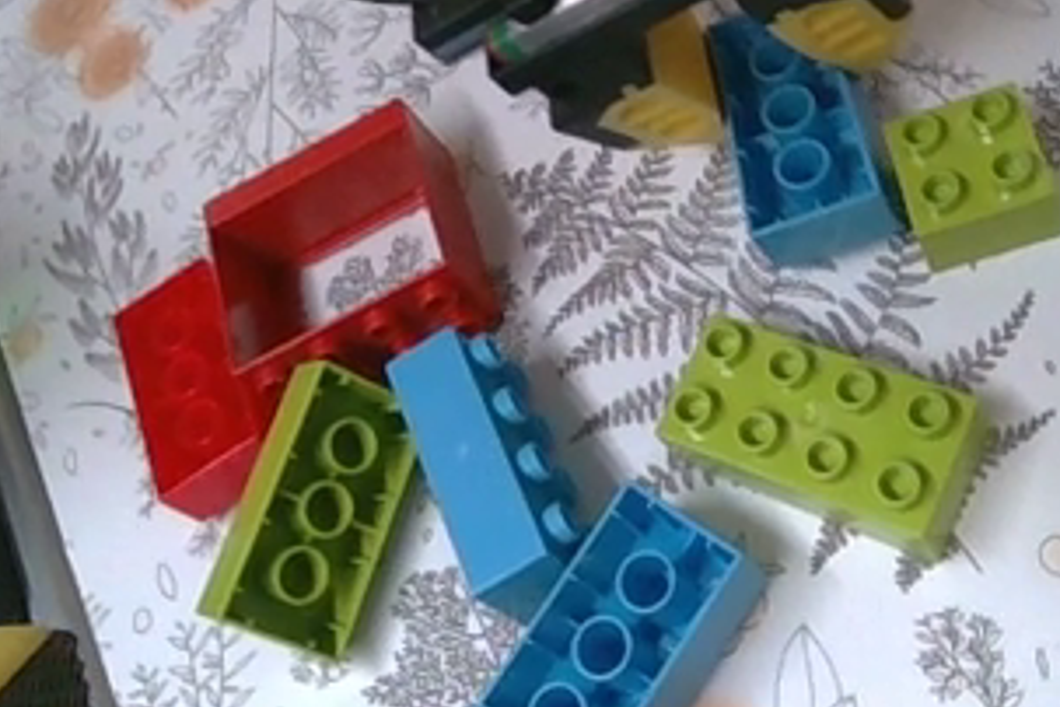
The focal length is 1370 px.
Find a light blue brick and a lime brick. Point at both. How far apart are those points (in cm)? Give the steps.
Light blue brick: at (505, 498), depth ~ 29.5 cm
Lime brick: at (848, 435), depth ~ 28.5 cm
Difference across the image ~ 7.4 cm
Depth difference = 29.5 - 28.5 = 1.0 cm
Straight-line distance = sqrt(difference across the image**2 + depth difference**2) = sqrt(7.4**2 + 1.0**2) = 7.5 cm
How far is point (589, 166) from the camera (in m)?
0.372
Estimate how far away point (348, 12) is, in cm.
44.2
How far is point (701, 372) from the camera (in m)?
0.306
